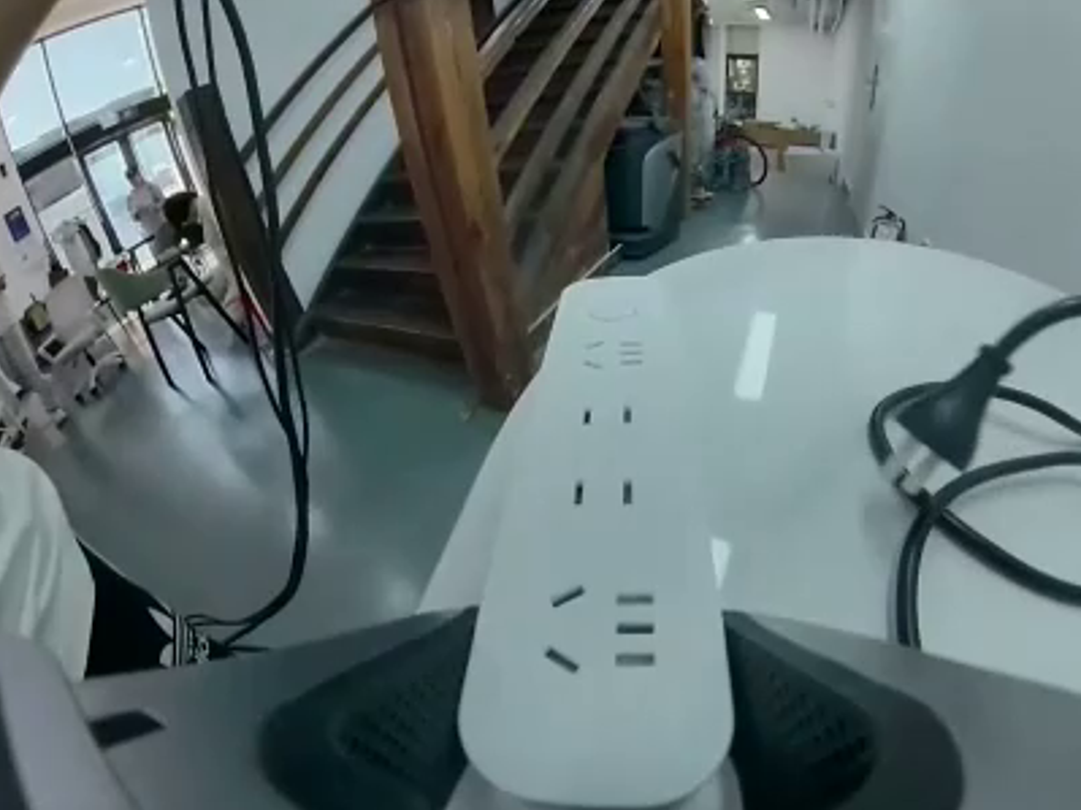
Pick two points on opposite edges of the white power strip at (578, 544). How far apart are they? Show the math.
Physical span ≈ 5.5 cm
Edge pixels: (494, 544), (711, 544)
Apparent span = 711 - 494 = 217 px
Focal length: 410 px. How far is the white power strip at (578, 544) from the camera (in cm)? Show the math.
Distance = focal length * physical span / apparent span = 410 * 5.5 / 217 = 10.4 cm
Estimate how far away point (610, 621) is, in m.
0.09
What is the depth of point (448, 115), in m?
0.74
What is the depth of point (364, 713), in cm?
5.5
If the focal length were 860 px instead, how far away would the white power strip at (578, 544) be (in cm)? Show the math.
Distance = focal length * physical span / apparent span = 860 * 5.5 / 217 = 21.8 cm
